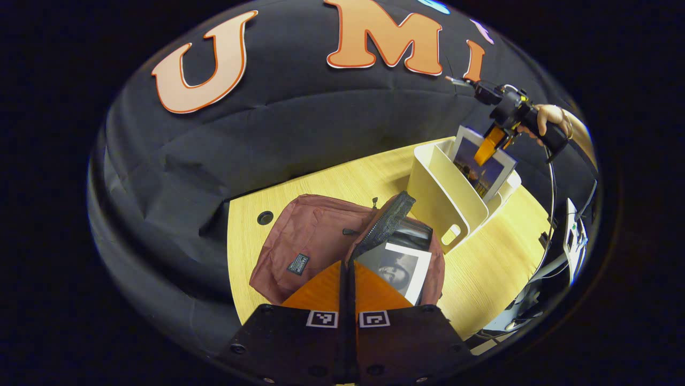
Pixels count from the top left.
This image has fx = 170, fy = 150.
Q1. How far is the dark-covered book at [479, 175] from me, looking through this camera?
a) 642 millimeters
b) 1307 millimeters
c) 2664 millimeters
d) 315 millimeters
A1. d)

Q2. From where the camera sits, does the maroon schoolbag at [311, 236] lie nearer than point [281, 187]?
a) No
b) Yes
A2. b)

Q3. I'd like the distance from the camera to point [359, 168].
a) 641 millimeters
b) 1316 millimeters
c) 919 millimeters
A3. a)

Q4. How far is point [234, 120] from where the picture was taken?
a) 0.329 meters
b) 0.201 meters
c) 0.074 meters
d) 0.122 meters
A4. a)

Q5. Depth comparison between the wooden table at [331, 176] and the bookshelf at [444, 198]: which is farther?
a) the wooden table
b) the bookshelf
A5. a)

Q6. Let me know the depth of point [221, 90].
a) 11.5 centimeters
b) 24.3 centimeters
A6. b)

